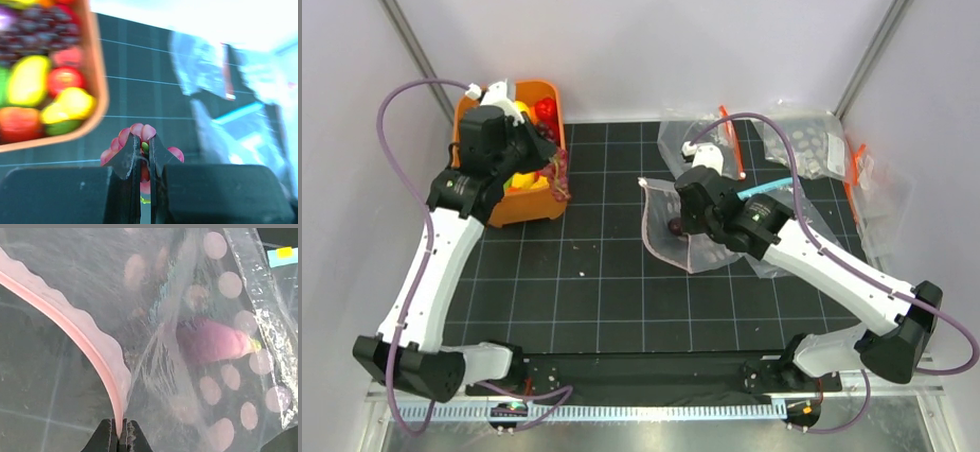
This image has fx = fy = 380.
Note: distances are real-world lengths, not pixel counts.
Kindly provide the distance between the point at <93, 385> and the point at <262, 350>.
The distance is about 16.7 cm.
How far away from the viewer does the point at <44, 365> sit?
The depth is 35.9 cm.
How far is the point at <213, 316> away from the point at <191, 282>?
It comes to 4.0 cm.
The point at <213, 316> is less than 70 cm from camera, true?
yes
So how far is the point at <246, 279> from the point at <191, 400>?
That's roughly 13.3 cm.
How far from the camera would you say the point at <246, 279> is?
Roughly 38.3 cm.
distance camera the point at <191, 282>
I'd say 37.9 cm.
